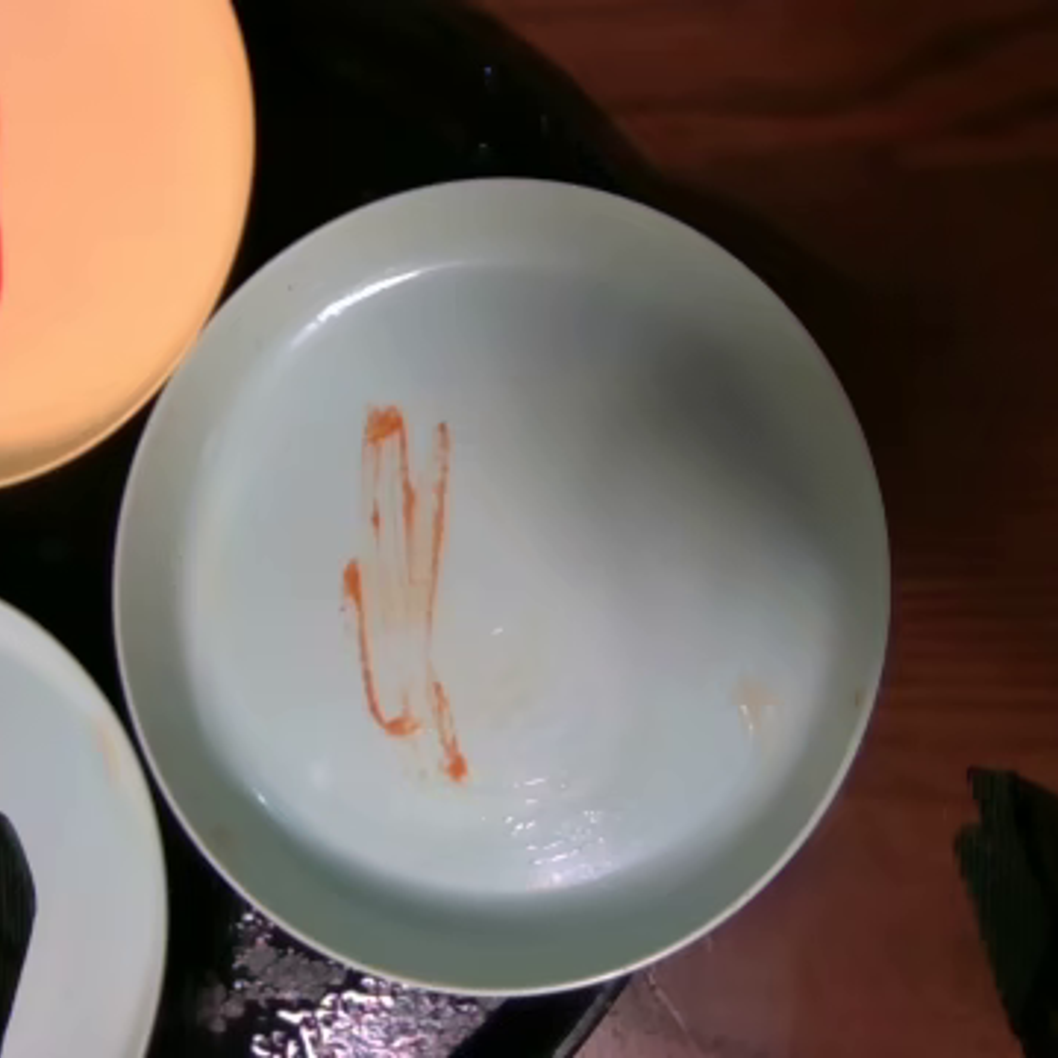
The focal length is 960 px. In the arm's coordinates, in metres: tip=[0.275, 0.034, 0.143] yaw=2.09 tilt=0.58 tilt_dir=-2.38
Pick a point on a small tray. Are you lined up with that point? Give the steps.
Small tray: at (409, 101)
Spot straight below the gripper: (558, 746)
Offset right in the image ~ -0.040 m
Offset up in the image ~ 0.168 m
Image right, in the arm's axes = (cos(yaw), sin(yaw)) = (cos(2.09), sin(2.09)) = (-0.496, 0.868)
Image up, in the arm's axes = (-sin(yaw), cos(yaw)) = (-0.868, -0.496)
Move = offset right * image right + offset up * image up = -0.040 * (-0.496, 0.868) + 0.168 * (-0.868, -0.496) = (-0.126, -0.118) m
Goal = tip + move = (0.275, 0.034) + (-0.126, -0.118) = (0.149, -0.084) m
Distance to move = sqrt((-0.126)**2 + (-0.118)**2) = 0.173 m
Lined up (within 0.02 m)? 0.173 >= 0.02, so no
